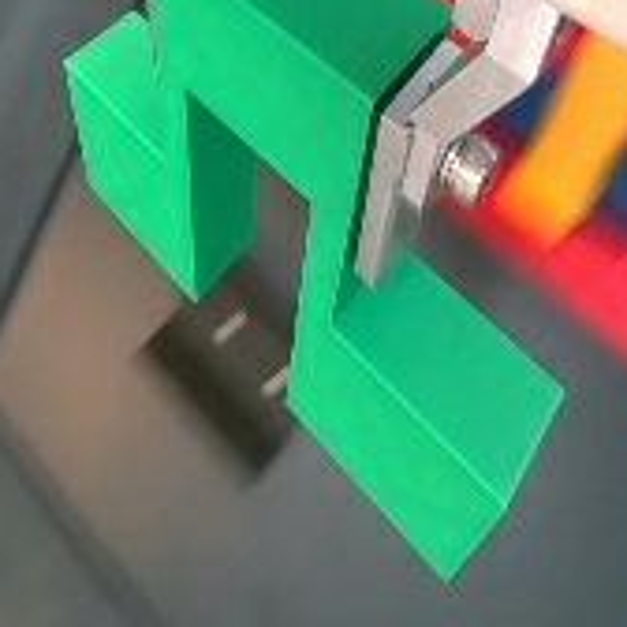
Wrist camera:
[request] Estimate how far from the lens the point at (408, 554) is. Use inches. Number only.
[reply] 17.3
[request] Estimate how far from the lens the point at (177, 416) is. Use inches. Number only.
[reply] 18.9
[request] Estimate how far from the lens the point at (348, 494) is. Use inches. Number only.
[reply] 17.6
